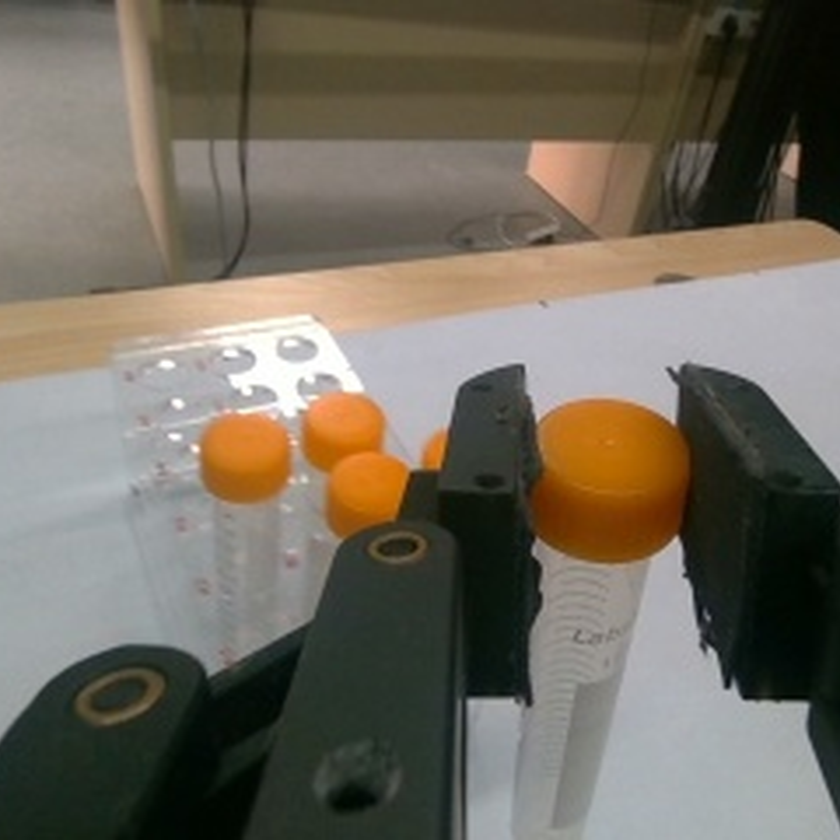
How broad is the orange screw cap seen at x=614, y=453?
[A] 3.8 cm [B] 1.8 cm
B
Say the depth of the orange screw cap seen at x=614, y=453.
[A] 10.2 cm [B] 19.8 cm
A
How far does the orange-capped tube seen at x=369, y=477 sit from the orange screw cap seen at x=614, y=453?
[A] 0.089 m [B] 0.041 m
A
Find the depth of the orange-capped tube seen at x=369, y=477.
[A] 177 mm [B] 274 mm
A
